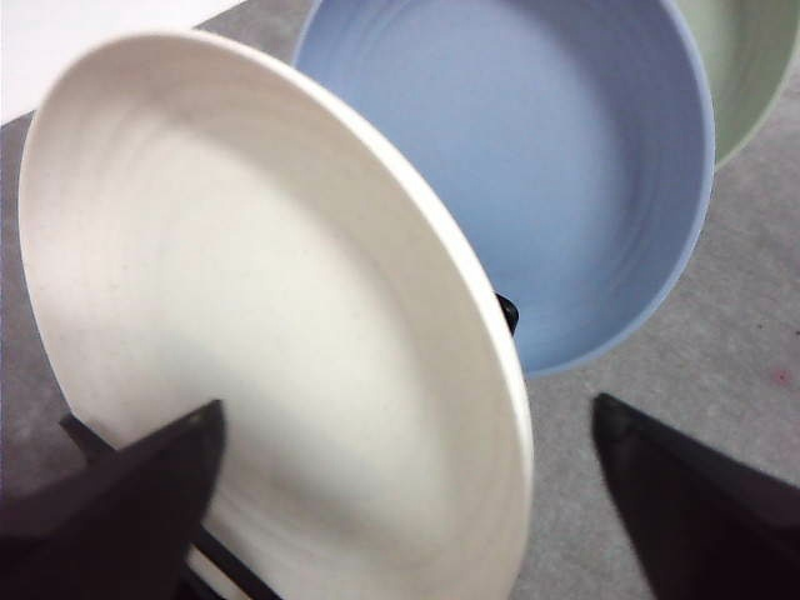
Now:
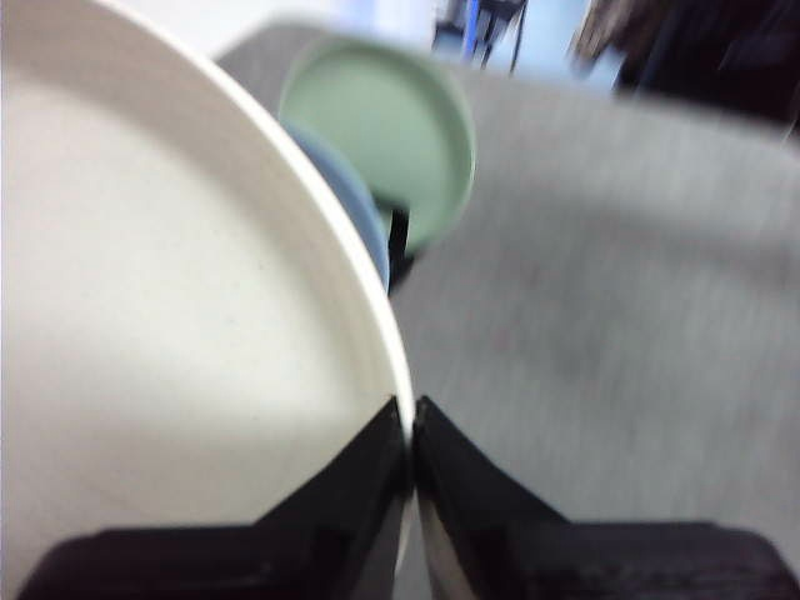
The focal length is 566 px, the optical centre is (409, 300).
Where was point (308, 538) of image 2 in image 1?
on the gripper
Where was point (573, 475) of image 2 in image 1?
out of view
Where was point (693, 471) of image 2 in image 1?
out of view
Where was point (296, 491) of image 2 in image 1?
on the gripper
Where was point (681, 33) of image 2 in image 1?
out of view
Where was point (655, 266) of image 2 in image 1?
out of view
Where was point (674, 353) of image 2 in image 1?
out of view
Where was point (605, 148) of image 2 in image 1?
out of view
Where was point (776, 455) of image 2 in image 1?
out of view
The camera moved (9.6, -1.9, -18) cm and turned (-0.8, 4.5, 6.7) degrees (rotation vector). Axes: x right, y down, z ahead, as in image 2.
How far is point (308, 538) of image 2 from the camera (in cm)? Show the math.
Match in image 1: it moves with the camera, so can't triangulate
Estimated depth ≈ 5.6 cm
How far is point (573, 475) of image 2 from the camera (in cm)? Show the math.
Match in image 1: out of view, so can't triangulate
Estimated depth ≈ 43.5 cm
